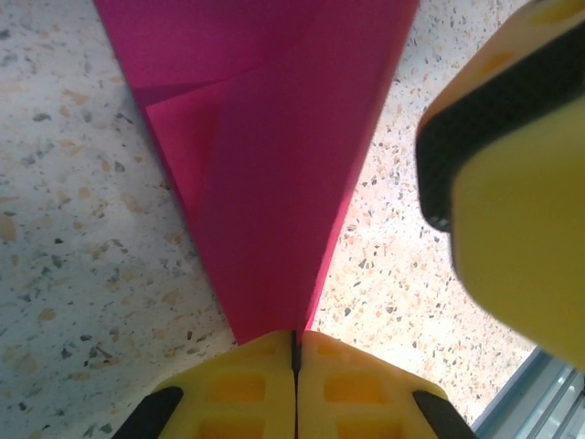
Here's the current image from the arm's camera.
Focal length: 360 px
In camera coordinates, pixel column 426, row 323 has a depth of 15.5 cm.
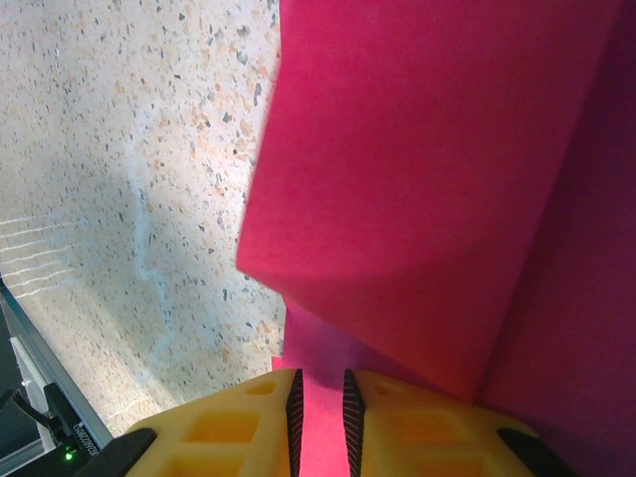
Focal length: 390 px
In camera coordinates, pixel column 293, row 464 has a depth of 7.7 cm.
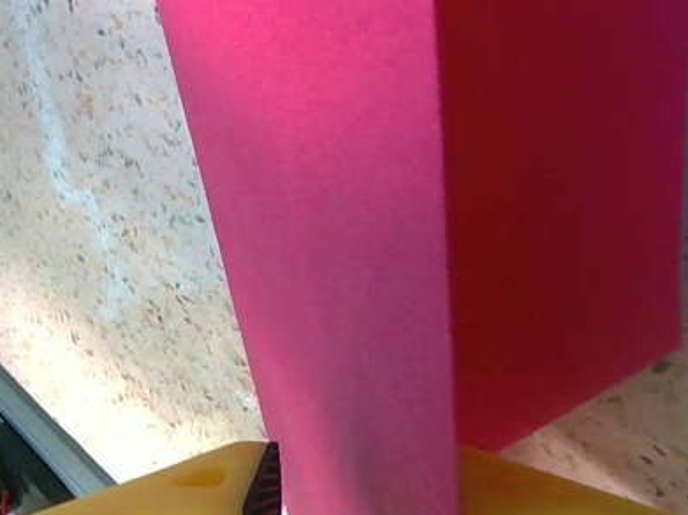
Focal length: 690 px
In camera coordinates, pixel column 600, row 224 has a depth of 6.9 cm.
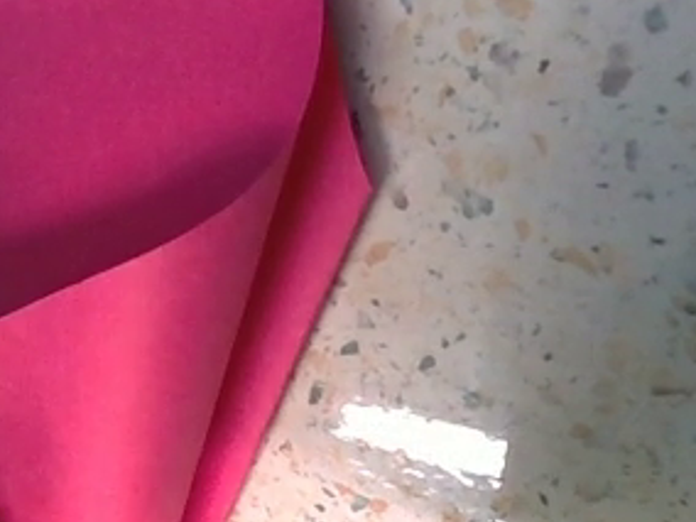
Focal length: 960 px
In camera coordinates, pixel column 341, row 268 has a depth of 11.1 cm.
